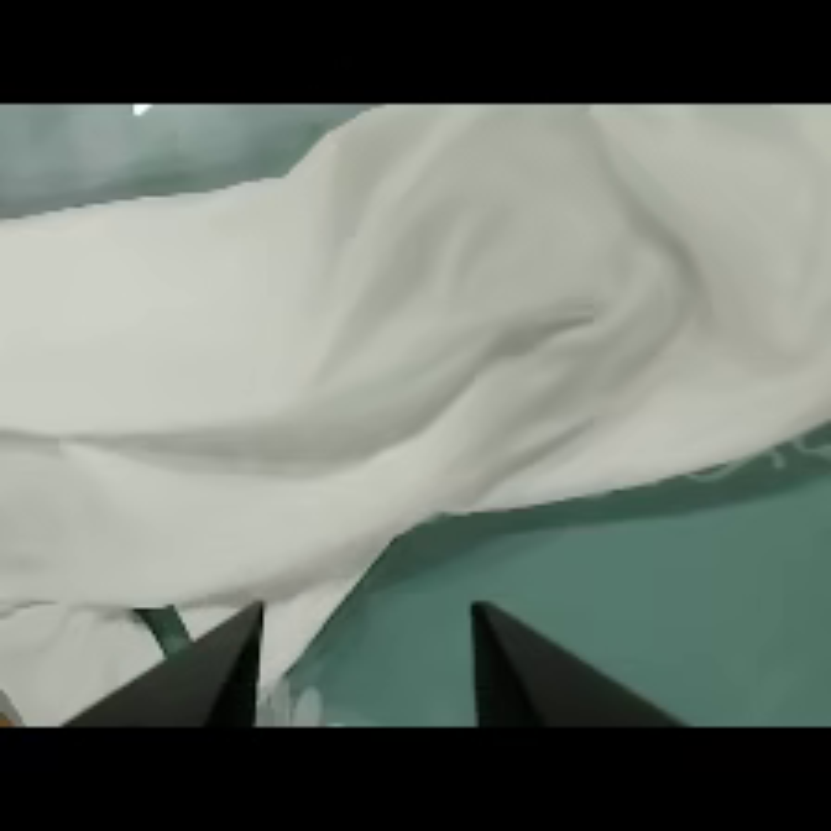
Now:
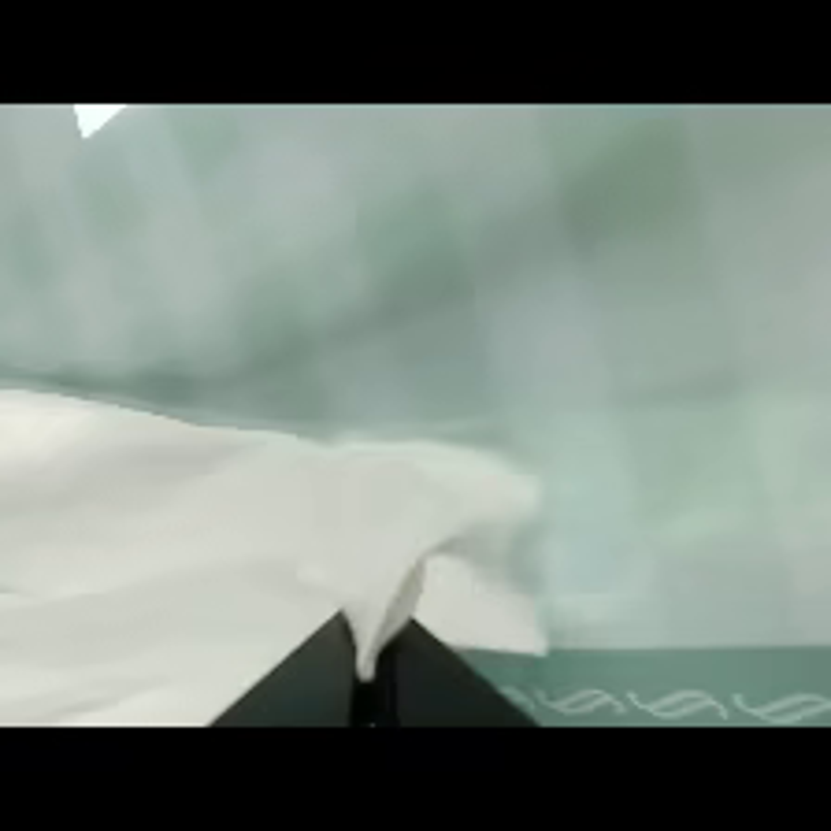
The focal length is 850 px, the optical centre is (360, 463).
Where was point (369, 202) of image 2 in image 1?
out of view
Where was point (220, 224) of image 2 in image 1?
out of view
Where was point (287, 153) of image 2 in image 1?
out of view
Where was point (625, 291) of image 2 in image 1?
out of view
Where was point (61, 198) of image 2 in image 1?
out of view
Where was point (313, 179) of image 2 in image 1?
out of view
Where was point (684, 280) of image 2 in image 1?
out of view
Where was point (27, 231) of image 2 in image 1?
out of view
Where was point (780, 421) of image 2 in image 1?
out of view
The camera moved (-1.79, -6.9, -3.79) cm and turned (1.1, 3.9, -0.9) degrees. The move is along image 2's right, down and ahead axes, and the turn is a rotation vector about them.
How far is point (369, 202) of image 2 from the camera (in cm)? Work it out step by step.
Same point in image 1: out of view, so can't triangulate
Estimated depth ~ 29.7 cm
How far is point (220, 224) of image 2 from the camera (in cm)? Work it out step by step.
Same point in image 1: out of view, so can't triangulate
Estimated depth ~ 34.7 cm
